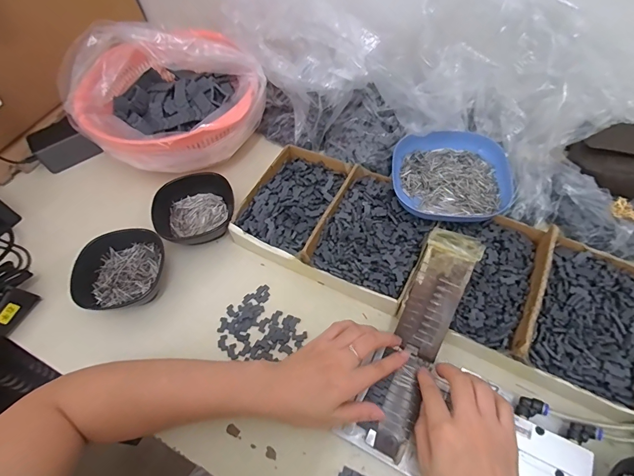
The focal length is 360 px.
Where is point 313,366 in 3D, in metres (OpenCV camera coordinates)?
(-0.003, 0.125, 0.354)

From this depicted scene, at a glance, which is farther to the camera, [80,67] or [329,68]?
[80,67]

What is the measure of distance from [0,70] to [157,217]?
374 mm

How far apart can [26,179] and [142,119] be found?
0.24 m

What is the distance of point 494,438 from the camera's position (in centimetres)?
29.9

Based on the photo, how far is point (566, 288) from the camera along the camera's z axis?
40.8 cm

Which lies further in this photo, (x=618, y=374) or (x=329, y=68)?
(x=329, y=68)

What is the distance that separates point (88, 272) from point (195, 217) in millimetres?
146

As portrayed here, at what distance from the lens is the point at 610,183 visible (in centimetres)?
46.2

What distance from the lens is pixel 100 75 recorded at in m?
0.54

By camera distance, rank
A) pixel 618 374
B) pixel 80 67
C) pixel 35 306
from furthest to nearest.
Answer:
pixel 80 67 → pixel 35 306 → pixel 618 374

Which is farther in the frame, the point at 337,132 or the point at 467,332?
the point at 337,132

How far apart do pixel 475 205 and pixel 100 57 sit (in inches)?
22.73

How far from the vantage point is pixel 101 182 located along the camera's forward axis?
59.2 cm

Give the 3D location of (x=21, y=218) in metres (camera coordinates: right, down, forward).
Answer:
(-0.442, -0.030, 0.546)

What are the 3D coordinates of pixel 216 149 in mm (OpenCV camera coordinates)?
(-139, -123, 504)

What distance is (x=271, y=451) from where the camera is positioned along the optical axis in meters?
0.37

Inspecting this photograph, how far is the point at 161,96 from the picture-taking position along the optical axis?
1.807 feet

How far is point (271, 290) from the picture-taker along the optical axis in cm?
46.5

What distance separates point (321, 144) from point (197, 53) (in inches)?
8.91

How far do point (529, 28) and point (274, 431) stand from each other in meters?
0.54

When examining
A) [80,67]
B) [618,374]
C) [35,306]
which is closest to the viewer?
[618,374]

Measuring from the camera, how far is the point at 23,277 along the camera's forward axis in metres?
0.47
